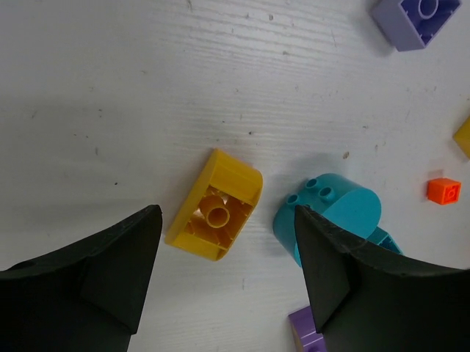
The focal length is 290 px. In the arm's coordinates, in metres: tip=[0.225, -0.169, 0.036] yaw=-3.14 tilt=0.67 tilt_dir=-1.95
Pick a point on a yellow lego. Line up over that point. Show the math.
Yellow lego: at (221, 202)
Spot straight below the gripper: (221, 204)
Error right in the image ≈ 0.001 m
Error up in the image ≈ 0.001 m
Image right, in the arm's axes = (cos(yaw), sin(yaw)) = (cos(-3.14), sin(-3.14)) = (-1.000, -0.002)
Image up, in the arm's axes = (-sin(yaw), cos(yaw)) = (0.002, -1.000)
Move = error right × image right + error up × image up = 0.001 × (-1.000, -0.002) + 0.001 × (0.002, -1.000) = (-0.001, -0.001) m
Target = tip + move = (0.225, -0.169) + (-0.001, -0.001) = (0.224, -0.170) m
Distance to move = √((-0.001)² + (-0.001)²) = 0.001 m
Lined up to begin with (within 0.02 m)? 0.001 < 0.02, so yes
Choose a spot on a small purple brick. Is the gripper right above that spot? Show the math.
Small purple brick: at (309, 341)
Spot straight below the gripper: (221, 204)
Error right in the image ≈ 0.069 m
Error up in the image ≈ -0.124 m
Image right, in the arm's axes = (cos(yaw), sin(yaw)) = (cos(-3.14), sin(-3.14)) = (-1.000, -0.002)
Image up, in the arm's axes = (-sin(yaw), cos(yaw)) = (0.002, -1.000)
Move = error right × image right + error up × image up = 0.069 × (-1.000, -0.002) + (-0.124) × (0.002, -1.000) = (-0.069, 0.124) m
Target = tip + move = (0.225, -0.169) + (-0.069, 0.124) = (0.156, -0.045) m
Distance to move = √((-0.069)² + 0.124²) = 0.142 m
Lined up (within 0.02 m)? 0.142 ≥ 0.02, so no
